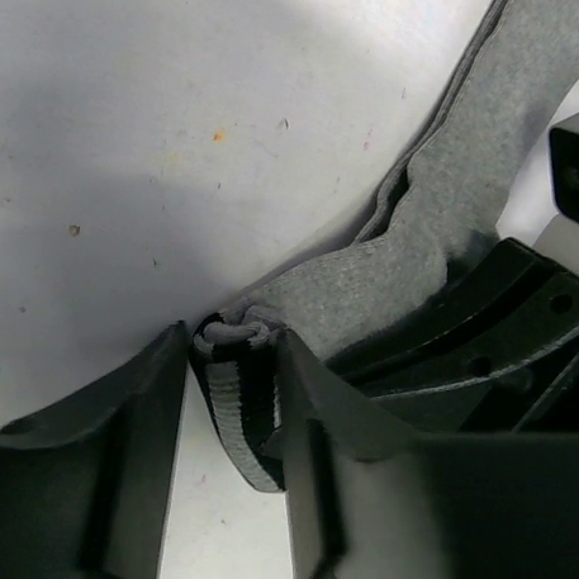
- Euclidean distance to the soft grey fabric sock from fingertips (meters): 0.165
